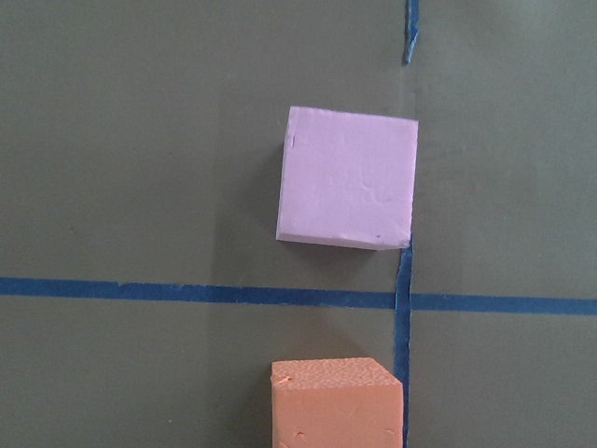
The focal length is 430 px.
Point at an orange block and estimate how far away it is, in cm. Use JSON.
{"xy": [332, 403], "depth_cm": 18.6}
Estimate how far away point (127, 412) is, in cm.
23.5
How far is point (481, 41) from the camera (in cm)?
27.0
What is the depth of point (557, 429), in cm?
25.7
